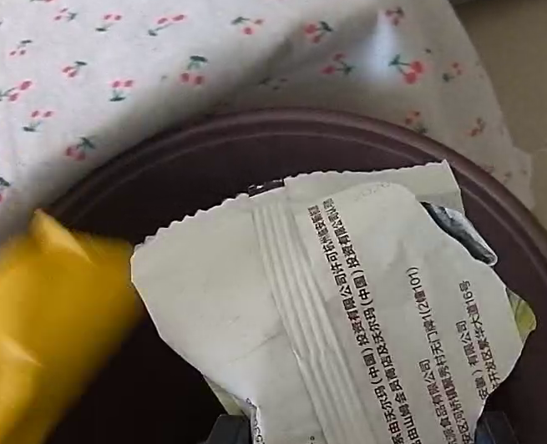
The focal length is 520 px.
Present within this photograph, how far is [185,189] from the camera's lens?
0.844 ft

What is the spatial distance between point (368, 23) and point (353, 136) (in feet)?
0.176

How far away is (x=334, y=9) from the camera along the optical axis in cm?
23.6

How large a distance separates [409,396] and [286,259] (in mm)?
34

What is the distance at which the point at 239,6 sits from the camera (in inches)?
9.46

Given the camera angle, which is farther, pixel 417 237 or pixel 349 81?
pixel 349 81

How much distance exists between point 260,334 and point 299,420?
0.67 inches

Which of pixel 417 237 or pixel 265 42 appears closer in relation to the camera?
pixel 417 237

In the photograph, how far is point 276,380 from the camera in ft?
0.326

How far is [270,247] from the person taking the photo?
109 mm

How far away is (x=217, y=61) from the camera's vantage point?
230 millimetres

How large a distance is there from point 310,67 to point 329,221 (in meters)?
0.154

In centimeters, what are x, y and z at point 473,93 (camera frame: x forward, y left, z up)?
(29.0, -10.6, 7.1)

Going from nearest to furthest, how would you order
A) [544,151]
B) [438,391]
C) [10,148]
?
1. [438,391]
2. [10,148]
3. [544,151]

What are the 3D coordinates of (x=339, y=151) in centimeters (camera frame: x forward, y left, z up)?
(24.2, -2.8, 3.0)

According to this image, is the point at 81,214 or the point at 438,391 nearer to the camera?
the point at 438,391

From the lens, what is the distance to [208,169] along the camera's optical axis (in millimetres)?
254

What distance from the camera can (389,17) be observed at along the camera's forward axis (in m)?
0.240

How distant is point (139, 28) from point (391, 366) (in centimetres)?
20.2

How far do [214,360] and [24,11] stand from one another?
256 millimetres

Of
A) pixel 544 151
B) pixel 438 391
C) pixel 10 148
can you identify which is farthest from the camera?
pixel 544 151

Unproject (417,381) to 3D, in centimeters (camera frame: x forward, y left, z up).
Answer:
(9.8, -2.6, -2.9)

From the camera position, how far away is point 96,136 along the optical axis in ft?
0.733
